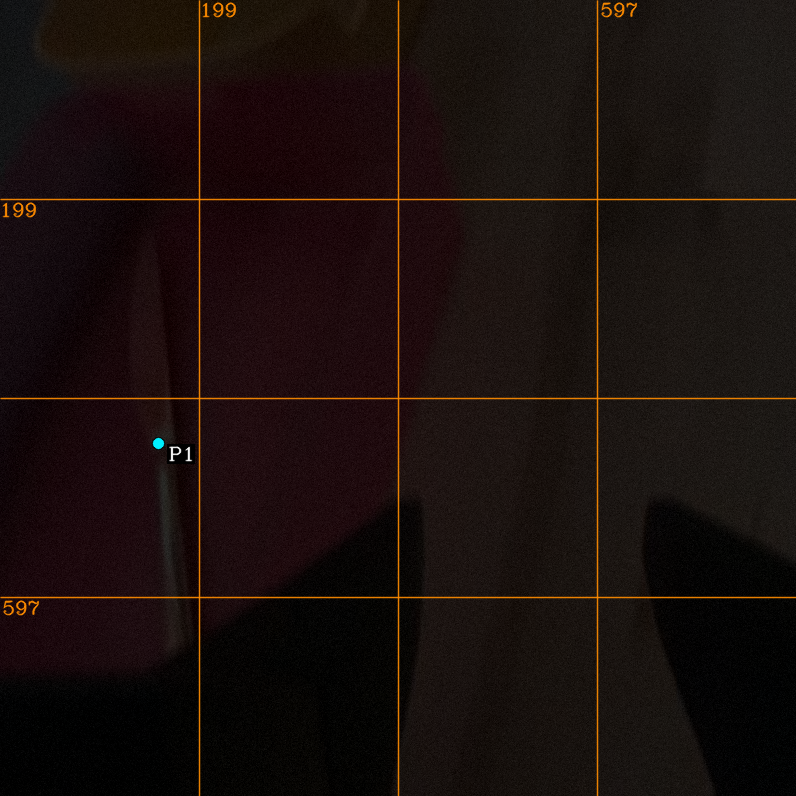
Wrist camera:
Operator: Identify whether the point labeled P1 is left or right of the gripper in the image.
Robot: Left
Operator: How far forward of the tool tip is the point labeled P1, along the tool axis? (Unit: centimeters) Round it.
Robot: 17 centimeters
